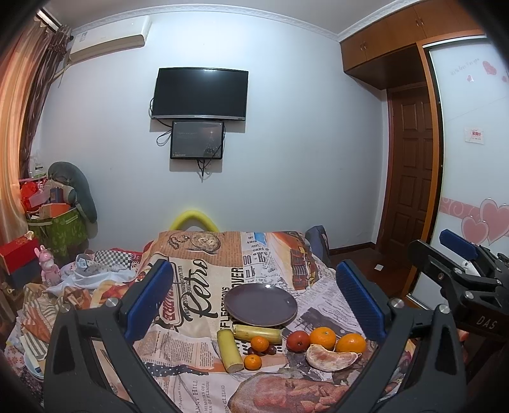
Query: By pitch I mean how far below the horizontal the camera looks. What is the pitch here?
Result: 12°
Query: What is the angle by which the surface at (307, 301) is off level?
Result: 0°
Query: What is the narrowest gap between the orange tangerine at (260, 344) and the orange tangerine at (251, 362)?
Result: 0.02 m
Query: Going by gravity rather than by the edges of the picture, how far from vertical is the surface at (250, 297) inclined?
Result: 84°
